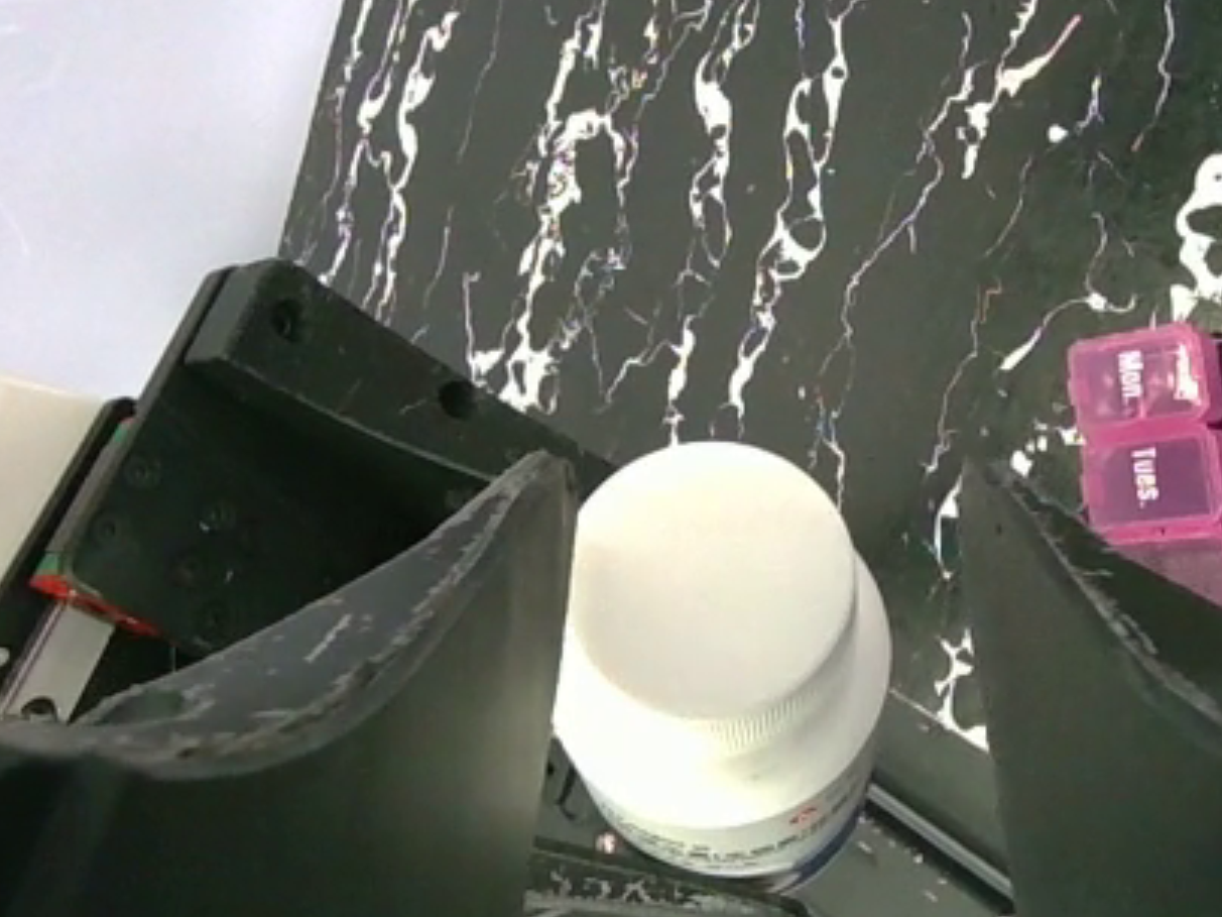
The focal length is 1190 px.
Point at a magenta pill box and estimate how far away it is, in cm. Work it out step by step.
Location: (1147, 373)
Endpoints: (1072, 393), (1219, 369)
Span in pixels = sqrt((1219 - 1072)^2 + (393 - 369)^2) = 149 px
Physical span ≈ 4.2 cm
Distance from the camera = focal length * physical span / span in pixels = 1190 * 4.2 / 149 = 33.5 cm
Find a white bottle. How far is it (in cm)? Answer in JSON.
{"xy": [724, 667], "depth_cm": 14.5}
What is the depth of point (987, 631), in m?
0.129
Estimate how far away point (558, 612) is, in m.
0.135
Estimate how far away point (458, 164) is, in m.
0.599
